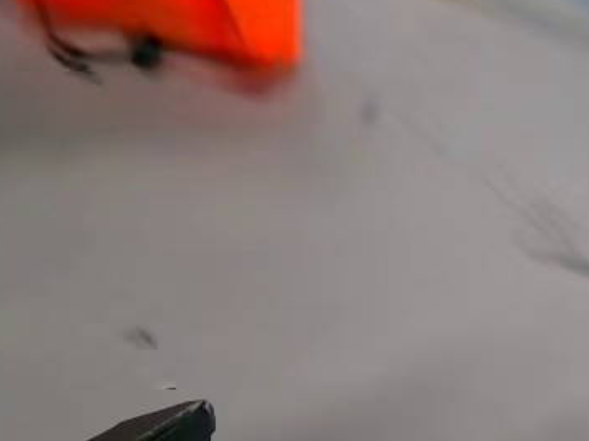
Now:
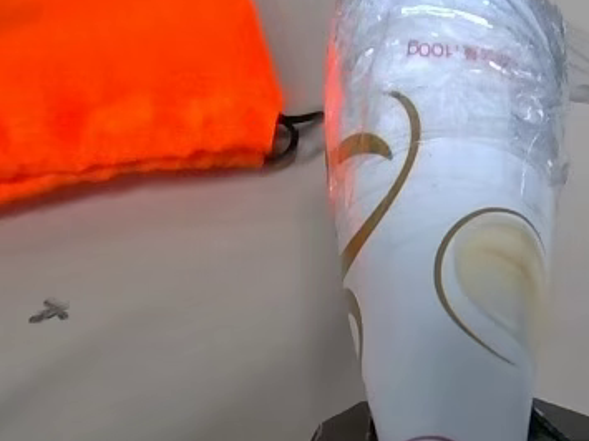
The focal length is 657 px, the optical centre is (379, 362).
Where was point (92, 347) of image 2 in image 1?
[162, 371]
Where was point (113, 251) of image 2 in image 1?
[188, 304]
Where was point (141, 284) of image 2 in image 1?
[206, 332]
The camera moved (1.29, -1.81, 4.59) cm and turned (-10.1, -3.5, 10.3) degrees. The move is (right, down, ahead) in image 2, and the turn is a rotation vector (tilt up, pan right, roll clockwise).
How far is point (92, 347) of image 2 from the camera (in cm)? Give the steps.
In image 1: (162, 371)
Lens distortion: small
With the camera's turn undone = (162, 371) rotated by (10.1, 3.5, -10.3) degrees = (199, 291)
Parallax in x = 199 − 92 = 107 px
Pixels from centre = 199 − 379 = -180 px
Depth = (focal length × move right − pixels from centre × move ahead) / parallax = (657 × 1.29 − (-180) × 4.59) / 107 = (847.53 − (-826.2)) / 107 = 1673.73 / 107 = 15.6 cm
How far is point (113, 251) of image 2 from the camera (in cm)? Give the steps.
In image 1: (188, 304)
Lens distortion: small
With the camera's turn undone = (188, 304) rotated by (10.1, 3.5, -10.3) degrees = (208, 219)
Parallax in x = 208 − 113 = 95 px
Pixels from centre = 208 − 379 = -171 px
Depth = (focal length × move right − pixels from centre × move ahead) / parallax = (657 × 1.29 − (-171) × 4.59) / 95 = (847.53 − (-784.89)) / 95 = 1632.42 / 95 = 17.2 cm
